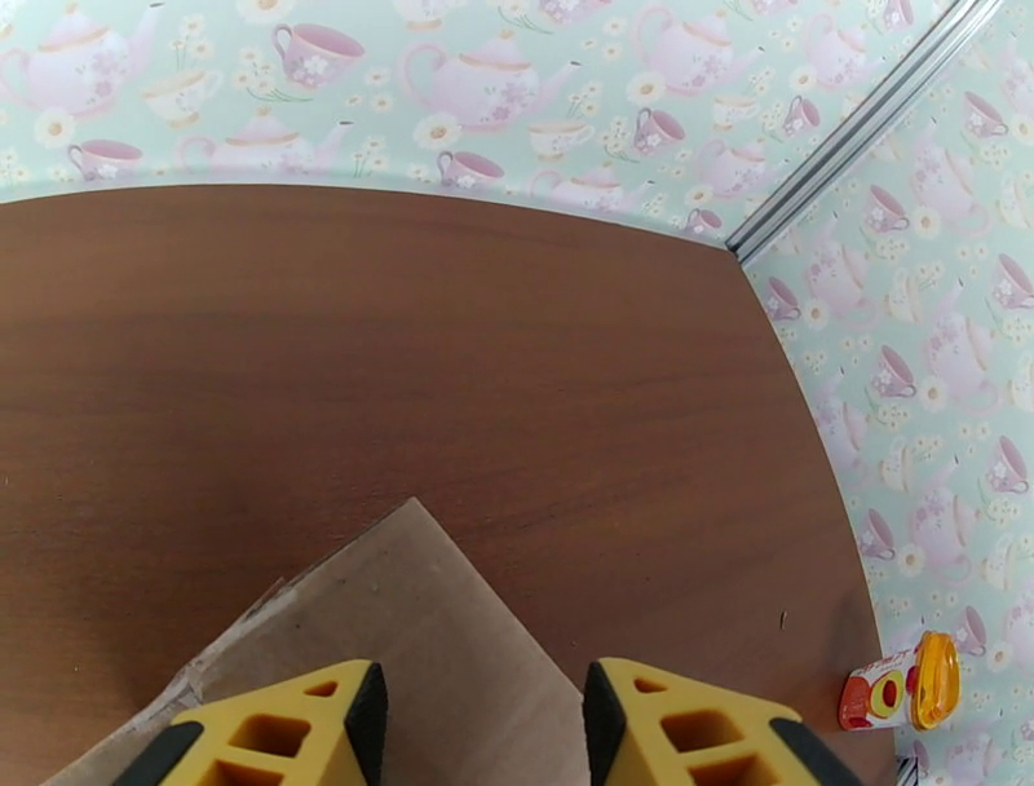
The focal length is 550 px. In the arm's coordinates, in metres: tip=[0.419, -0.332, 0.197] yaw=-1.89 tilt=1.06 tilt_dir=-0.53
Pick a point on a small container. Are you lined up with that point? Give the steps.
Small container: at (902, 685)
Where the gripper would land if lowered straight down: (359, 684)
Gap right in the image ~ 0.425 m
Gap up in the image ~ -0.051 m
Image right, in the arm's axes = (cos(yaw), sin(yaw)) = (cos(-1.89), sin(-1.89)) = (-0.314, -0.949)
Image up, in the arm's axes = (-sin(yaw), cos(yaw)) = (0.949, -0.314)
Move = gap right * image right + gap up * image up = 0.425 * (-0.314, -0.949) + (-0.051) * (0.949, -0.314) = (-0.182, -0.387) m
Goal = tip + move = (0.419, -0.332) + (-0.182, -0.387) = (0.237, -0.719) m
Distance to move = sqrt((-0.182)**2 + (-0.387)**2) = 0.428 m
Lined up (within 0.02 m)? 0.428 >= 0.02, so no
